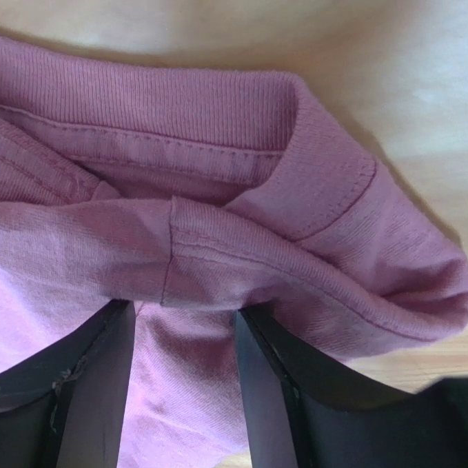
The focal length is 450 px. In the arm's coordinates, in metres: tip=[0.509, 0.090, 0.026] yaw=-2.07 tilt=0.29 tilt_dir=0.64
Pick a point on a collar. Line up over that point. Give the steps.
Collar: at (160, 156)
Where the gripper would land: (180, 297)
Offset right in the image ~ -0.003 m
Offset up in the image ~ 0.056 m
Image right, in the arm's axes = (cos(yaw), sin(yaw)) = (cos(-2.07), sin(-2.07)) = (-0.479, -0.878)
Image up, in the arm's axes = (-sin(yaw), cos(yaw)) = (0.878, -0.479)
Move = offset right * image right + offset up * image up = -0.003 * (-0.479, -0.878) + 0.056 * (0.878, -0.479) = (0.051, -0.024) m
Goal = tip + move = (0.509, 0.090) + (0.051, -0.024) = (0.560, 0.066) m
Length of the move = sqrt(0.051**2 + (-0.024)**2) = 0.056 m
Lined up before moving (within 0.02 m)? 0.056 >= 0.02, so no
